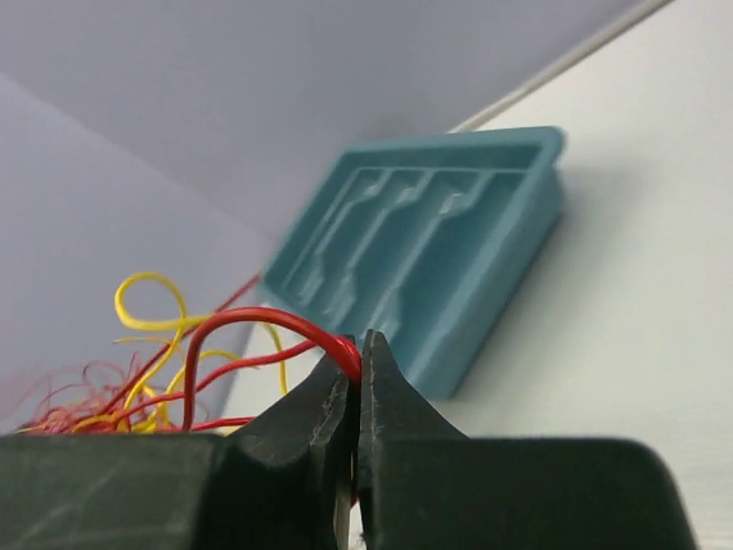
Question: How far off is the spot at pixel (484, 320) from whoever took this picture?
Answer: 46.9 cm.

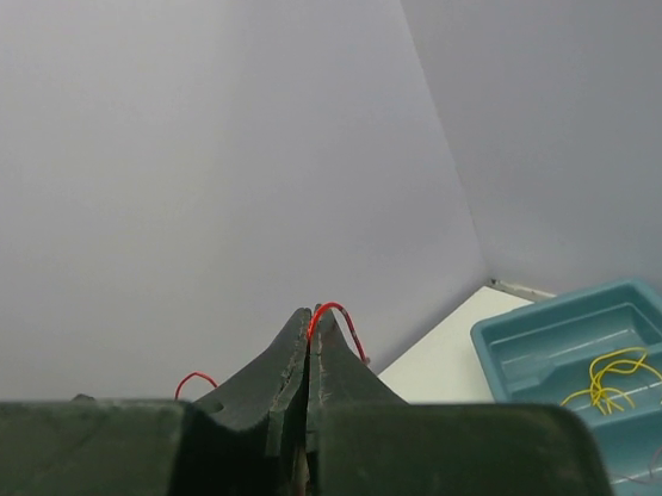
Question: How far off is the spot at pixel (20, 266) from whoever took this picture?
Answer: 63.0 cm.

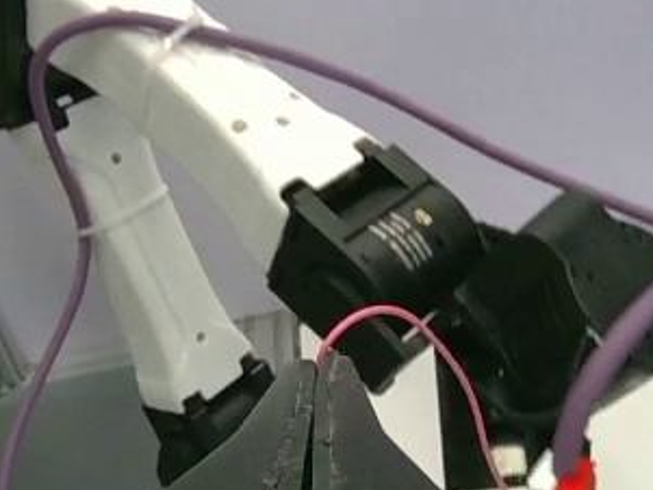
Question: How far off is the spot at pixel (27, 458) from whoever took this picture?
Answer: 75.0 cm.

